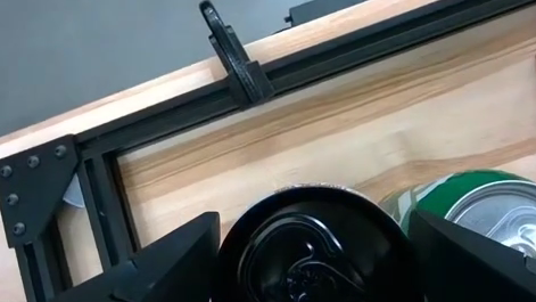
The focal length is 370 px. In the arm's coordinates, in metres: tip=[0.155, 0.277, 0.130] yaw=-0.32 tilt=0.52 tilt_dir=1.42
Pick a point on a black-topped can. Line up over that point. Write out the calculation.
Black-topped can: pixel (314, 270)
Spot straight below the gripper: (318, 229)
Offset right in the picture ≈ -0.002 m
Offset up in the picture ≈ -0.011 m
Picture right, in the arm's axes = (cos(yaw), sin(yaw)) = (cos(-0.32), sin(-0.32)) = (0.949, -0.315)
Picture up, in the arm's axes = (-sin(yaw), cos(yaw)) = (0.315, 0.949)
Move = offset right · picture right + offset up · picture up = -0.002 · (0.949, -0.315) + (-0.011) · (0.315, 0.949) = (-0.005, -0.010) m
Target = tip + move = (0.155, 0.277) + (-0.005, -0.010) = (0.150, 0.267) m
Distance to move = √((-0.005)² + (-0.010)²) = 0.011 m
Lined up to begin with (within 0.02 m)? 0.011 < 0.02, so yes
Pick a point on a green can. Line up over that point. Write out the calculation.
Green can: pixel (510, 225)
Spot straight below the gripper: (318, 229)
Offset right in the picture ≈ 0.062 m
Offset up in the picture ≈ 0.001 m
Picture right, in the arm's axes = (cos(yaw), sin(yaw)) = (cos(-0.32), sin(-0.32)) = (0.949, -0.315)
Picture up, in the arm's axes = (-sin(yaw), cos(yaw)) = (0.315, 0.949)
Move = offset right · picture right + offset up · picture up = 0.062 · (0.949, -0.315) + 0.001 · (0.315, 0.949) = (0.059, -0.019) m
Target = tip + move = (0.155, 0.277) + (0.059, -0.019) = (0.214, 0.258) m
Distance to move = √(0.059² + (-0.019)²) = 0.062 m
Lined up to begin with (within 0.02 m)? 0.062 ≥ 0.02, so no
